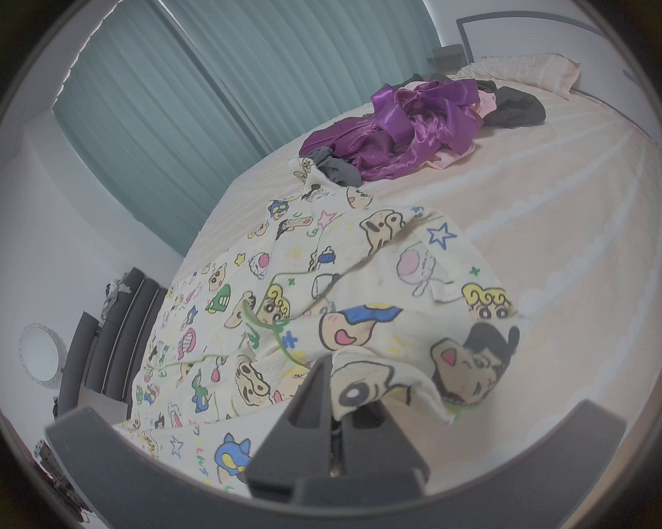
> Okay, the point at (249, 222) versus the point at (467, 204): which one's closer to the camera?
The point at (467, 204) is nearer.
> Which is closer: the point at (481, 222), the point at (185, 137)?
That's the point at (481, 222).
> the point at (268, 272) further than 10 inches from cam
No
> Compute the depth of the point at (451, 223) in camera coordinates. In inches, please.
Around 5.2 inches.
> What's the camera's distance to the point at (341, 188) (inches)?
Depth: 8.8 inches.
